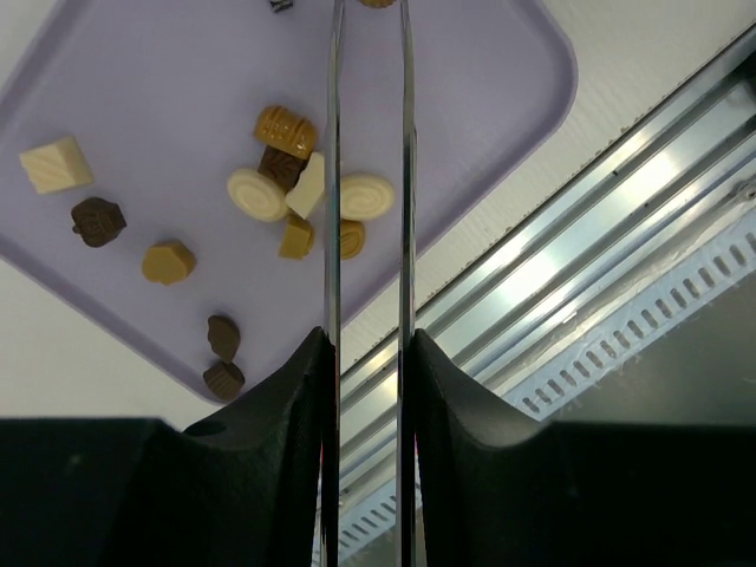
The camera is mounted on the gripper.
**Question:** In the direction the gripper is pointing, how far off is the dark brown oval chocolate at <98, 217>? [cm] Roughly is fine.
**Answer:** The dark brown oval chocolate at <98, 217> is 11 cm ahead.

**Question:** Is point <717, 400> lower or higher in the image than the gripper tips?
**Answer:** Point <717, 400> is lower in the image.

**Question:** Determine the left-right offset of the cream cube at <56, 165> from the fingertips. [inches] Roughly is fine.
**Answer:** For the cream cube at <56, 165>: 7 in to the left.

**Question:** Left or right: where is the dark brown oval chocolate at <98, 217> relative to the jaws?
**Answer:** Confirmed: left.

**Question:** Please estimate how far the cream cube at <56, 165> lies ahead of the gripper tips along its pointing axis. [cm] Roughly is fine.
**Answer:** Roughly 13 cm.

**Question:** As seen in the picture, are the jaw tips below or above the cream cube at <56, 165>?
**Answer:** In the picture, the jaw tips are below the cream cube at <56, 165>.

